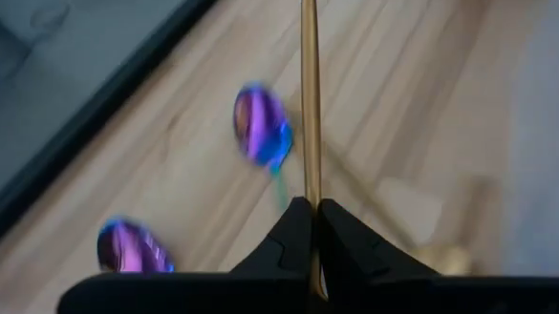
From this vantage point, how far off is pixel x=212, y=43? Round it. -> The camera is 13 in from pixel x=212, y=43.
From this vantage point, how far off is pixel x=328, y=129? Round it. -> The camera is 9 in from pixel x=328, y=129.
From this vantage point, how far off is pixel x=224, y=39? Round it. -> The camera is 13 in from pixel x=224, y=39.
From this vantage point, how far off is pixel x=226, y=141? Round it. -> The camera is 10 in from pixel x=226, y=141.
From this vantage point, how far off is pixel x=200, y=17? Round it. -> The camera is 14 in from pixel x=200, y=17.
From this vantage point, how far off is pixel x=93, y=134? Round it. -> The camera is 11 in from pixel x=93, y=134.
